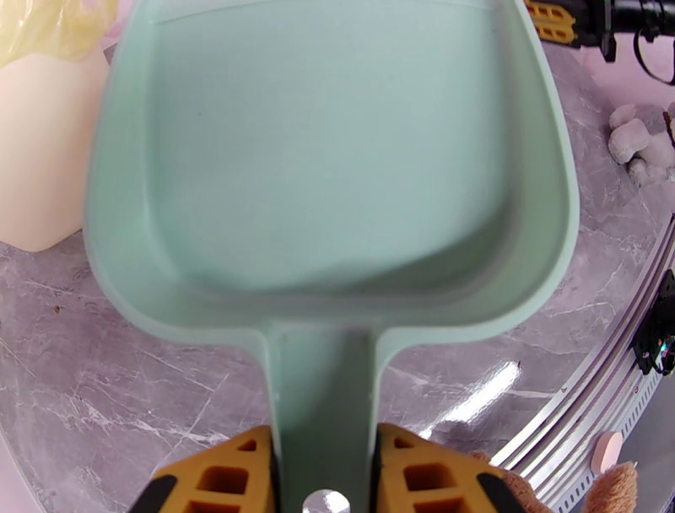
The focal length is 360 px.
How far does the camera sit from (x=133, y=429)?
0.26 m

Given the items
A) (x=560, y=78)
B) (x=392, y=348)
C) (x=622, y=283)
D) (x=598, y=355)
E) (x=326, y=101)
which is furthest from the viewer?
(x=560, y=78)

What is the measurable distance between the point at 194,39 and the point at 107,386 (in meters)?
0.31

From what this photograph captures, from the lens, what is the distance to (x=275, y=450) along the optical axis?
0.242 ft

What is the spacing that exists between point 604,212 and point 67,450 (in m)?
0.73

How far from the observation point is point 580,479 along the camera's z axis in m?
0.28

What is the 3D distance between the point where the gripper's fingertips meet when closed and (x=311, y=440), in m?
0.02

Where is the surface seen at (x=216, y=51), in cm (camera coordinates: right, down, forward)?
(-4.0, -7.6, 10.4)

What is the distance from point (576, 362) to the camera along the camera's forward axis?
32.1cm

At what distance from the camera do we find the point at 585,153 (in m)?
0.40

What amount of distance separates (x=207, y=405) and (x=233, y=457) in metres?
0.24

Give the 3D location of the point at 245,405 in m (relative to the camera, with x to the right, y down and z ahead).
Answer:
(-0.072, 0.121, 0.283)

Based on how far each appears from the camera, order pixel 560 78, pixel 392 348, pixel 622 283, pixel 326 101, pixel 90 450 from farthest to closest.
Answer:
pixel 560 78, pixel 622 283, pixel 90 450, pixel 326 101, pixel 392 348

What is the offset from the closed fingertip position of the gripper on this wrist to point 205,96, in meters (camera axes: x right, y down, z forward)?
(-0.044, -0.105, 0.014)

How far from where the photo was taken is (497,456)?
0.29m

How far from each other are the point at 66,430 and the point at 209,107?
1.163ft

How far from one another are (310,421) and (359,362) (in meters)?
0.02

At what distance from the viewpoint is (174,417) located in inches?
10.74

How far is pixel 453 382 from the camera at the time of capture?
0.998 ft

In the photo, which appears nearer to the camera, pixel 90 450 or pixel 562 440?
pixel 90 450

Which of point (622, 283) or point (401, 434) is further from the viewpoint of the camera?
point (622, 283)

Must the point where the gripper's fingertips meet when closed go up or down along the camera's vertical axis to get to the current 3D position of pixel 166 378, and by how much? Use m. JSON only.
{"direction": "down", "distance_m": 0.053}

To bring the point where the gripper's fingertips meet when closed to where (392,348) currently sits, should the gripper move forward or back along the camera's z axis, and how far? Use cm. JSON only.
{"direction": "back", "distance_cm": 1.8}

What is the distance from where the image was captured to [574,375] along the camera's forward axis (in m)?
0.32

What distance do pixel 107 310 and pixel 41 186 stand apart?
0.450ft

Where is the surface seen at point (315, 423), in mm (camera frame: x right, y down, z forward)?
(-3, 36, 74)
